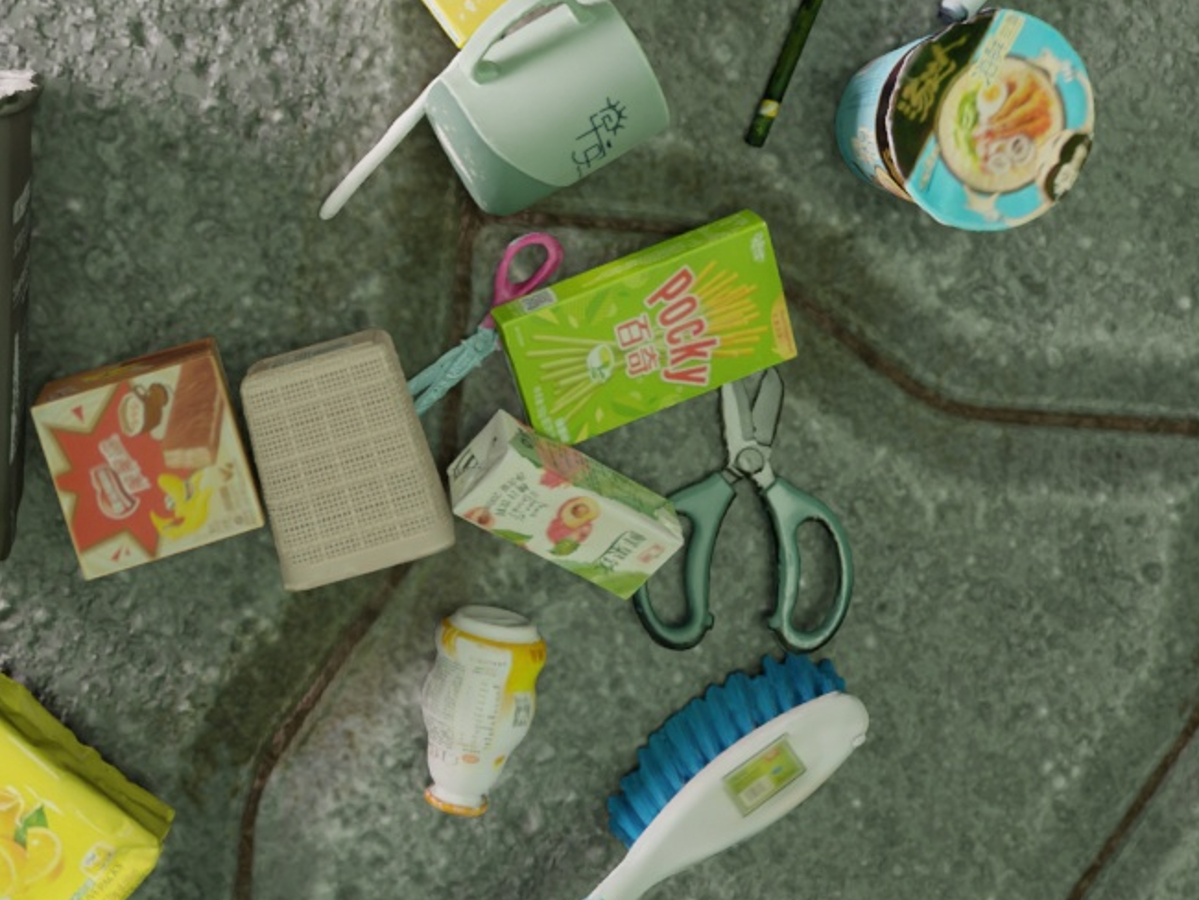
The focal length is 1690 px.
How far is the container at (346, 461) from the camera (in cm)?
88.0
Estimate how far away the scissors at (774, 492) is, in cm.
95.8
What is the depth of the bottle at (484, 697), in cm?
92.5
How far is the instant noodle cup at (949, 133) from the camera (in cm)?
90.0
